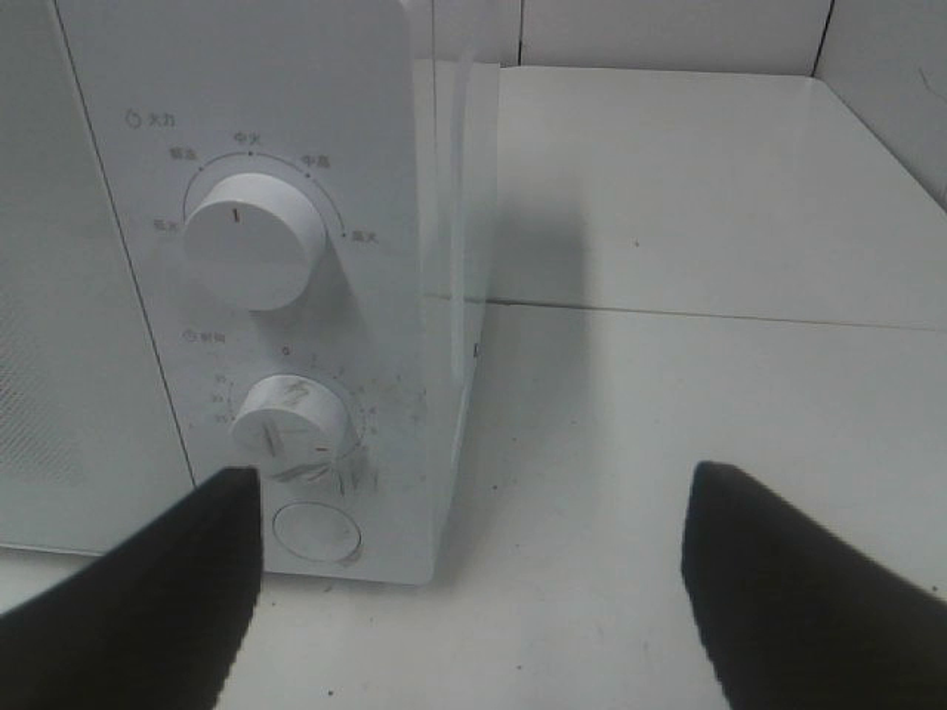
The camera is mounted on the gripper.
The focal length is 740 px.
L/R offset from the jaws to the white microwave at <247, 188>: Left: 6.0 centimeters.
wrist cam up-down from the gripper's centerline to the round button at <314, 531>: Down: 11.0 centimeters.
the round button at <314, 531> lateral side relative to the gripper: Left.
the white microwave at <247, 188> camera distance: 20.5 centimeters.
